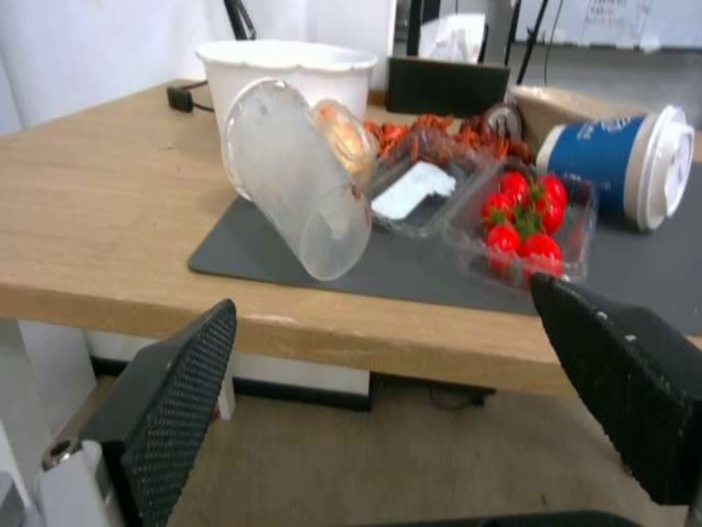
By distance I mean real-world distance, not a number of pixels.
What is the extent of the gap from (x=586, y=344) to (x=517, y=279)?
166mm

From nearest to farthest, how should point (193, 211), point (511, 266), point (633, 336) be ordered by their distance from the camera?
point (633, 336) → point (511, 266) → point (193, 211)

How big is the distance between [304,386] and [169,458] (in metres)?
1.077

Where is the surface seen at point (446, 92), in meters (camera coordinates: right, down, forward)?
(0.181, -0.253, 0.670)

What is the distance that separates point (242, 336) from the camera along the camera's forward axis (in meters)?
0.226

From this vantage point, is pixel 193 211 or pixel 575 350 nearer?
pixel 575 350

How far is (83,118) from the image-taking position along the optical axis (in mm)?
526

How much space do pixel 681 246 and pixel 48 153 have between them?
667 mm

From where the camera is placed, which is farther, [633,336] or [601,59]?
[601,59]

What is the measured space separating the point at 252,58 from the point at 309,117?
0.937 feet

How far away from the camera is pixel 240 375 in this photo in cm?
112.7

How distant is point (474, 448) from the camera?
1067 millimetres

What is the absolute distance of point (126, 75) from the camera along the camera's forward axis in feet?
2.679

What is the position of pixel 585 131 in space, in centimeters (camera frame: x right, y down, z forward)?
(24.9, -11.1, 37.3)

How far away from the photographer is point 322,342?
0.725 ft

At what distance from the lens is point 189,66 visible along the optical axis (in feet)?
2.628

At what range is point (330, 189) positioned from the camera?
0.745ft

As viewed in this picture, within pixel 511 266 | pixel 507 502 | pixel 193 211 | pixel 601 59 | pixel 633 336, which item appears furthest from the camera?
pixel 601 59

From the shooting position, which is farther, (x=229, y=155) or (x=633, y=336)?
(x=229, y=155)

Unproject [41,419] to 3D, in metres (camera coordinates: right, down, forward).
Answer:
(-0.396, 0.142, 0.452)

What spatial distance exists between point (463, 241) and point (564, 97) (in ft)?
1.343

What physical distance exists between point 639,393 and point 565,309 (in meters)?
0.027

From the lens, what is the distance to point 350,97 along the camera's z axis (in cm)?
39.8
